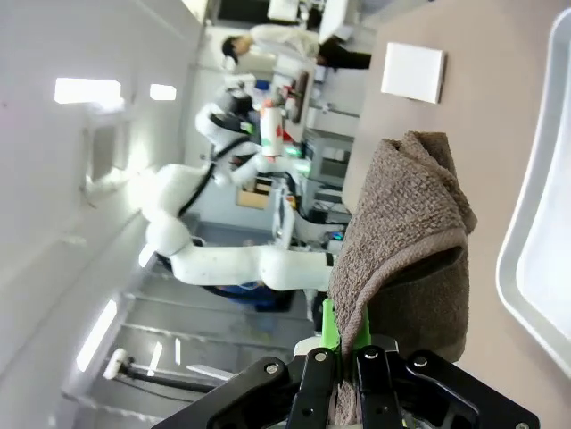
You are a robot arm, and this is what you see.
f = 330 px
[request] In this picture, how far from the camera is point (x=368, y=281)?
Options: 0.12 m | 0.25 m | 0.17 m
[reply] 0.12 m
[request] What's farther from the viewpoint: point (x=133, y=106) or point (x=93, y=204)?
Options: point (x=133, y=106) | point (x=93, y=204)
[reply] point (x=133, y=106)
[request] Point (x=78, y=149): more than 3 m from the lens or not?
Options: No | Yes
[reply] No
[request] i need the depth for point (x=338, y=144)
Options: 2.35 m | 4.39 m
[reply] 2.35 m
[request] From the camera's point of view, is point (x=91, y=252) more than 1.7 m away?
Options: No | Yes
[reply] Yes
